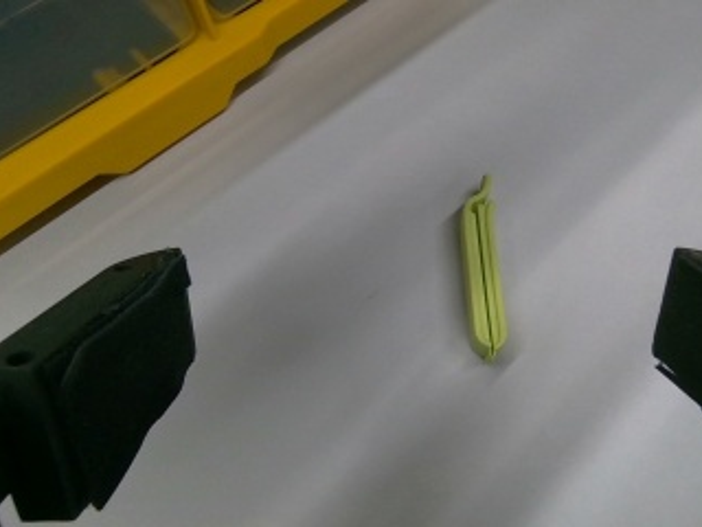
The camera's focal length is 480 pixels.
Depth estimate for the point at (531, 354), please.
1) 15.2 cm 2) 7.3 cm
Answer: 1
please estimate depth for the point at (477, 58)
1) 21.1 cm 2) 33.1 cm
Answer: 1
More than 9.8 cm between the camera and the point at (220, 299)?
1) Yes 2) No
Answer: 1
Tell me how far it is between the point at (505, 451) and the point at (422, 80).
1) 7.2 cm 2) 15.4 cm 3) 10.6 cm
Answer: 2
